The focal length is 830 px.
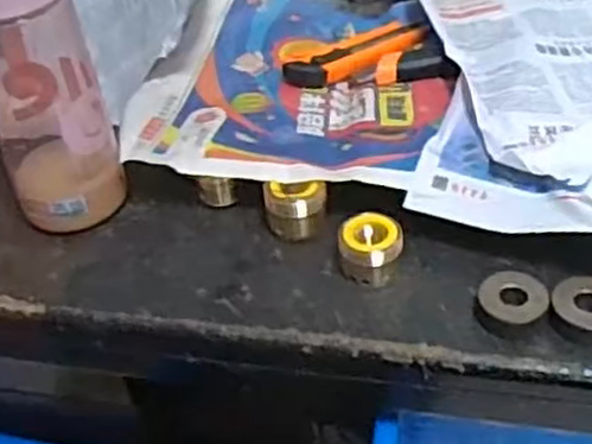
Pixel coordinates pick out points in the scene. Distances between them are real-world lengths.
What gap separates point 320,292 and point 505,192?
13.3 cm

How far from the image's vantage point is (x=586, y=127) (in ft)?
1.760

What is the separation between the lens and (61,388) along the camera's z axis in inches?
27.24

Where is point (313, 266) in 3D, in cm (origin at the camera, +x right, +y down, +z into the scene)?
(1.2, 2.8, 53.6)

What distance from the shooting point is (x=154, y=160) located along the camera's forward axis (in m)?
0.566

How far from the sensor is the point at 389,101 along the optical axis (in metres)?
0.616

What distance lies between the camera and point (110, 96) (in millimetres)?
702

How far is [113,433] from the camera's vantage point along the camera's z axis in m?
0.704

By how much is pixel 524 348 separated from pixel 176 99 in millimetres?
324

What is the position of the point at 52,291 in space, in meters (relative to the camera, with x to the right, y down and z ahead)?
(-0.156, 0.044, 0.541)

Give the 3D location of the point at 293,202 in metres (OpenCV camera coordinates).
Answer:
(-0.001, -0.014, 0.547)

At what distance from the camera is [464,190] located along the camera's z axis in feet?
1.719

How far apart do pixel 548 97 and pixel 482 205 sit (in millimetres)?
107

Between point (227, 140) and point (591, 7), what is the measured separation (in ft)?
1.023

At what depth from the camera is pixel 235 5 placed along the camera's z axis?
0.715m

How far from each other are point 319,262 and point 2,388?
0.328m

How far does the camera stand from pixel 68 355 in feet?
1.762

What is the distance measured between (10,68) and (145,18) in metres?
0.186
